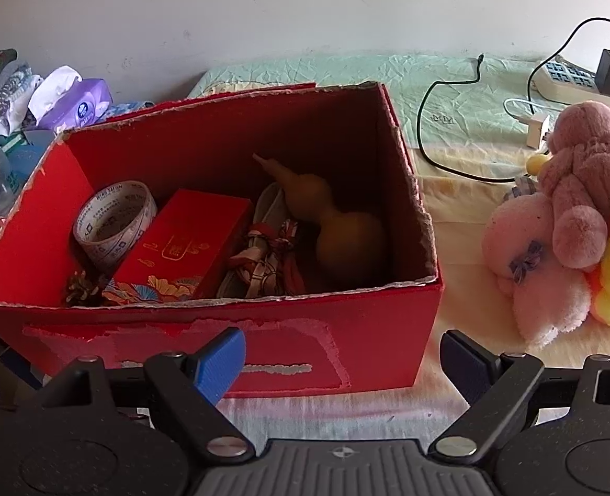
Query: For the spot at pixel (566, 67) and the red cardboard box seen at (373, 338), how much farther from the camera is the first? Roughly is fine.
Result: 29 cm
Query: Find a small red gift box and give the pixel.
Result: (180, 248)
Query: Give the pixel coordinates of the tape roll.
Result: (112, 223)
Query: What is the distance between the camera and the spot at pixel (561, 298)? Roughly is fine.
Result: 22 cm
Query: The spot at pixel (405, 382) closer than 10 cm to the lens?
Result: No
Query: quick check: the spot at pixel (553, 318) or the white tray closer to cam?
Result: I can't find the white tray in this picture.
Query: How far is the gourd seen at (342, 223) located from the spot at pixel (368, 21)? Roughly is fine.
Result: 45 cm
